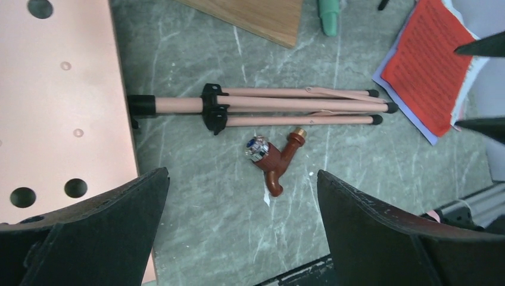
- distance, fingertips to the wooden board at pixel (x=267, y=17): 13.0 inches
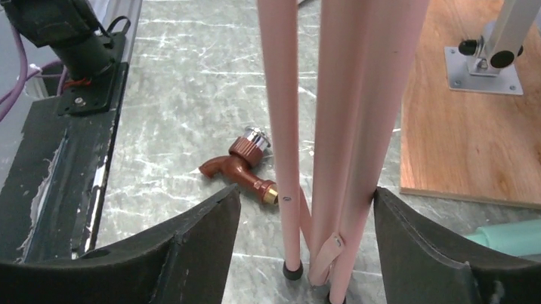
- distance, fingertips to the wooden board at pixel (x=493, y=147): 13.1 inches
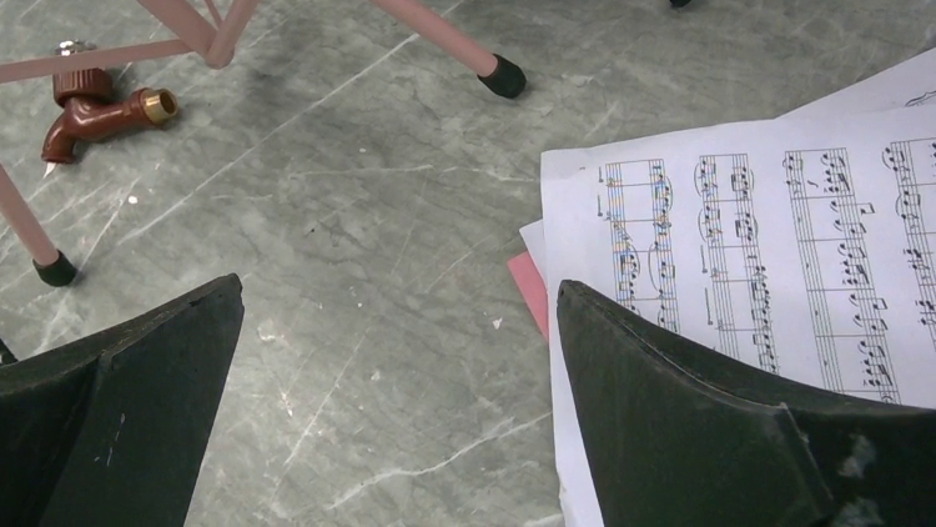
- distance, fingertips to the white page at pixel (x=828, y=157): 9.7 inches
